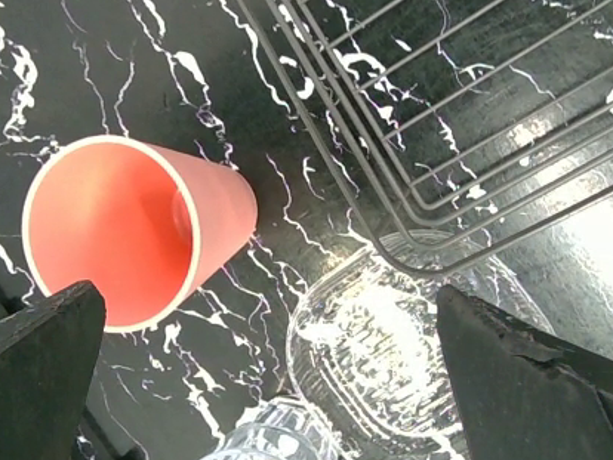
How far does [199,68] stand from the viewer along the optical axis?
1.189 feet

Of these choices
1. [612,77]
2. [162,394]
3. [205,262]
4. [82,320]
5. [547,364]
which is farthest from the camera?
[162,394]

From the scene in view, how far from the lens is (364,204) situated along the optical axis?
0.35 metres

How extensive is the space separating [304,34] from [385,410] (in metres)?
0.24

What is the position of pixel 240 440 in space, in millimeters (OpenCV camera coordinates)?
(-44, 139, 381)

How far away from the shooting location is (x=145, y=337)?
394 millimetres

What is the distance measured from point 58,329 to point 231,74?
0.885ft

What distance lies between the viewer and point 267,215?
364 mm

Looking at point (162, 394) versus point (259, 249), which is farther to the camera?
point (162, 394)

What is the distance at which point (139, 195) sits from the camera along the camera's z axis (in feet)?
1.11

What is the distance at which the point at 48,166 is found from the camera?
0.25m

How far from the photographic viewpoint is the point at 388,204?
0.34 metres

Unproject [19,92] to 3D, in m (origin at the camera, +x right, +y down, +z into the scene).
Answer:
(-0.201, -0.097, 0.393)

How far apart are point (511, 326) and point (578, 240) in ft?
0.79

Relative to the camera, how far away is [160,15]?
364mm

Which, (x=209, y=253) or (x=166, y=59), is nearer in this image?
(x=209, y=253)

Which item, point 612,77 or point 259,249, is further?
point 259,249

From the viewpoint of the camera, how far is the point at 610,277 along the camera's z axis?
326mm

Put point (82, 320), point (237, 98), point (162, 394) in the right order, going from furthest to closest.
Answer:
point (162, 394) > point (237, 98) > point (82, 320)

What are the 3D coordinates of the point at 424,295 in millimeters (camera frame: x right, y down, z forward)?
(70, 39, 349)

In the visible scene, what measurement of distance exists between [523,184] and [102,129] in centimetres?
26.8

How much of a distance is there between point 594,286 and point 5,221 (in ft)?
1.28

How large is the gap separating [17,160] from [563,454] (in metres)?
0.41
